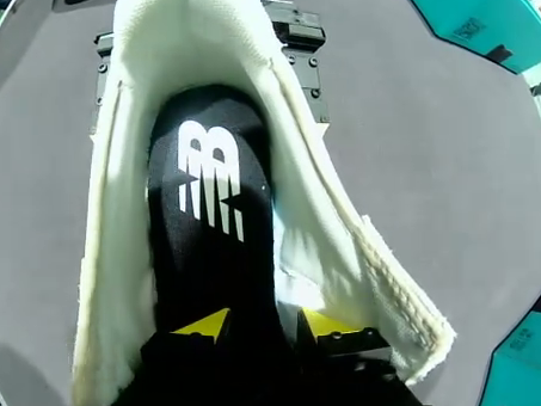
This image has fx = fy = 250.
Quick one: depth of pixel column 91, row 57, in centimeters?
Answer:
15.4cm
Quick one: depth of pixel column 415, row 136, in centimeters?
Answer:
18.5cm
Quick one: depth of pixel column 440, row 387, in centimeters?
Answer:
16.2cm
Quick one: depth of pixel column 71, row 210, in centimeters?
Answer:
14.0cm
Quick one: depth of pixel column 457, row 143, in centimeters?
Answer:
19.4cm
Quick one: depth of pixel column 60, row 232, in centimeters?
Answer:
13.7cm
